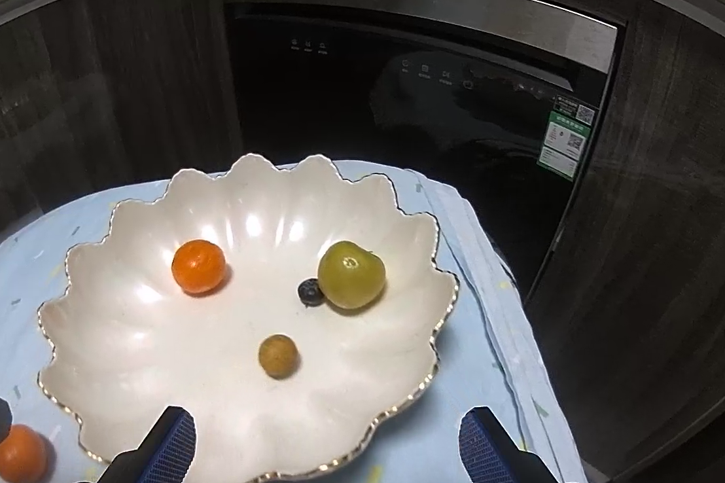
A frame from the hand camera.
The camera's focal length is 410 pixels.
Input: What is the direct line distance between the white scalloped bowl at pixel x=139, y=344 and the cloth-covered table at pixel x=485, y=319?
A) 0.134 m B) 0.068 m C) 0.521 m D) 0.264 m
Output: D
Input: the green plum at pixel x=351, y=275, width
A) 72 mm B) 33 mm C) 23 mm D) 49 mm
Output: D
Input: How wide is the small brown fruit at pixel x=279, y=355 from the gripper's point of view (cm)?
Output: 2.6 cm
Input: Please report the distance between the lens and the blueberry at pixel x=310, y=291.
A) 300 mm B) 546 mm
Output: A
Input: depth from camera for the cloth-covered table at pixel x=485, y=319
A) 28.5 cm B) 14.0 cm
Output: A
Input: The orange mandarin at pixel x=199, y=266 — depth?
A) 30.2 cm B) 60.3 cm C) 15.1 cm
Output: A
